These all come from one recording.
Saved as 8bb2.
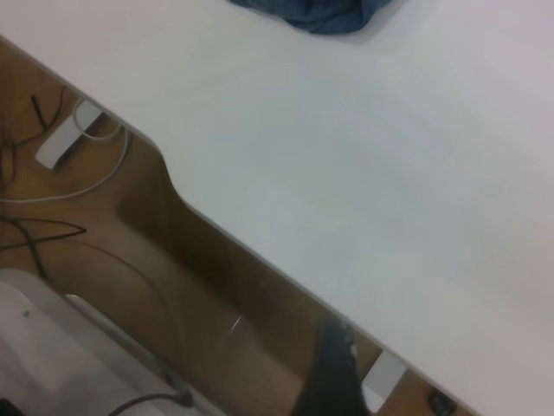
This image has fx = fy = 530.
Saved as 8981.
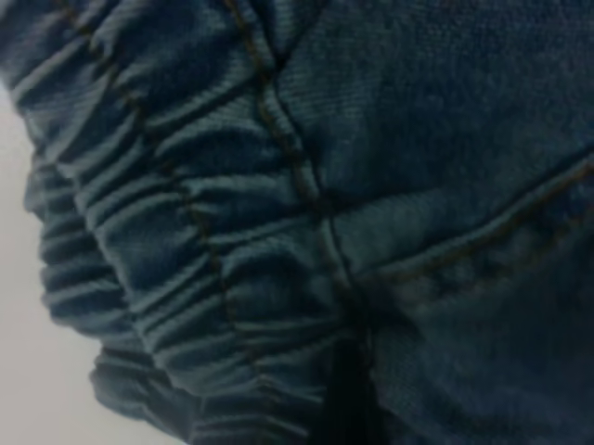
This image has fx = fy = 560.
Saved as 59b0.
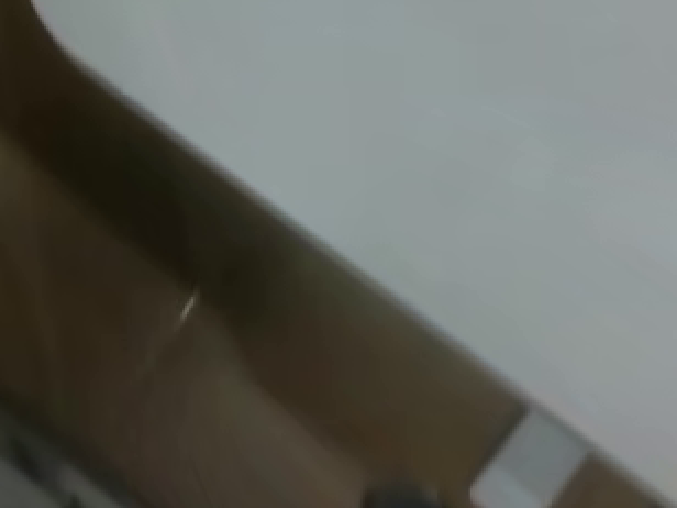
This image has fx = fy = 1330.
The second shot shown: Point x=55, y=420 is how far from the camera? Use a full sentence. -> The estimated depth of point x=55, y=420 from the camera is 8 in.
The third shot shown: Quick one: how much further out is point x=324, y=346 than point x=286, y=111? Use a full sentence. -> The depth gap between point x=286, y=111 and the farther point x=324, y=346 is 34 in.
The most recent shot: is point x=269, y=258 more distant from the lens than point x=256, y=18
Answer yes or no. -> yes
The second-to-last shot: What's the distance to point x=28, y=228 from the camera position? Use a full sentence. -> Point x=28, y=228 lies at roughly 7 in from the camera.
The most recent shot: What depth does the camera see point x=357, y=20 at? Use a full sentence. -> Point x=357, y=20 sits 15 in from the camera.
